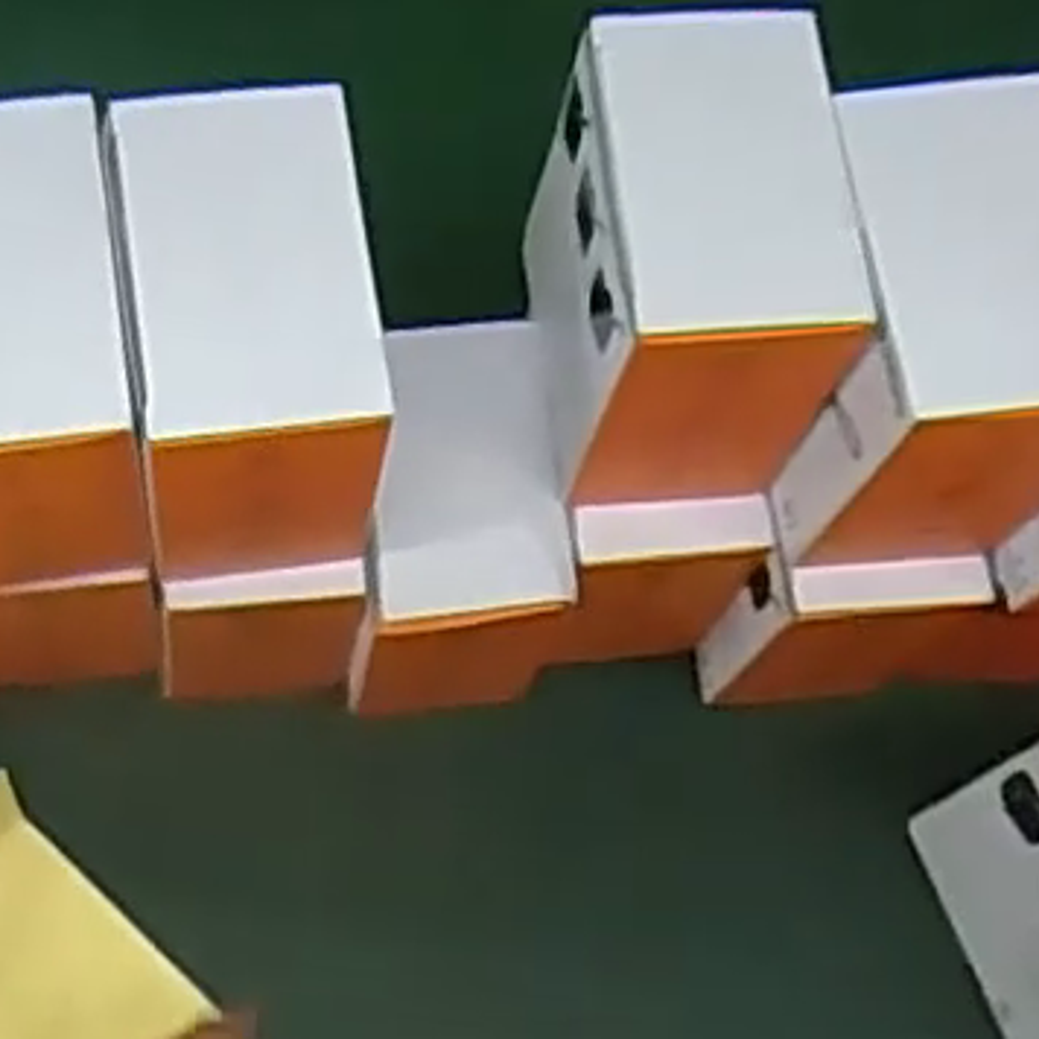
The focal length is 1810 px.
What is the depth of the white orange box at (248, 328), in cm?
51.0
